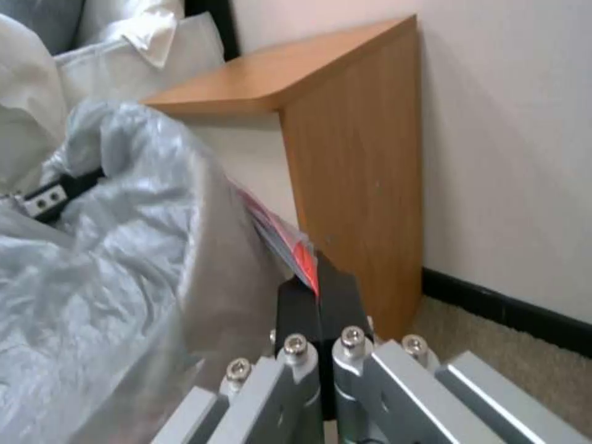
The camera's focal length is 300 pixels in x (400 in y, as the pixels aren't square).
Which one is less deep in the scene, the spot at pixel (x=443, y=224) or the spot at pixel (x=370, y=222)? The spot at pixel (x=370, y=222).
Does the gap between the lens and the spot at pixel (x=460, y=295) exceed 300 millimetres? Reply YES or NO. YES.
Am I right that the spot at pixel (x=530, y=290) is closer to the camera than the spot at pixel (x=383, y=121), or not? Reply YES or NO. NO.
how far away is the spot at pixel (x=365, y=272) from the camera in this shot
Give it in millimetres. No need to be exact. Don't use digits. Four hundred seventy-three millimetres.
Is the gap between the camera and the spot at pixel (x=568, y=45) smaller than 170 millimetres? Reply YES or NO. NO.
I'm wondering how far the spot at pixel (x=383, y=121) is from the spot at pixel (x=568, y=45). Give it in millimetres. No need to be exact. Don't use digits. Two hundred thirty-one millimetres.
